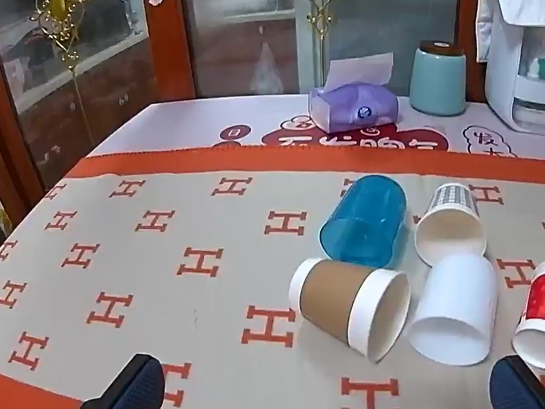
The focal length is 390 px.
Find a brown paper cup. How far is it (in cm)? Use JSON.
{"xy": [357, 304], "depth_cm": 27.7}
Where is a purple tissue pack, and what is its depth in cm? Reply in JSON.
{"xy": [350, 107], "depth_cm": 61.1}
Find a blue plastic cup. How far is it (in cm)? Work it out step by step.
Pixel: (361, 229)
Edge pixels: (334, 211), (401, 229)
Apparent size = sqrt((401 - 334)^2 + (229 - 211)^2) = 69 px
Physical size ≈ 6.9 cm
Depth = focal length * physical size / apparent size = 390 * 6.9 / 69 = 39.0 cm
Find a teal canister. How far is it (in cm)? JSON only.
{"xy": [438, 67], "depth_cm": 62.8}
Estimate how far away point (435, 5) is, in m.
0.675
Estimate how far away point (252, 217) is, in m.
0.459
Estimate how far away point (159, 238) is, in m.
0.436
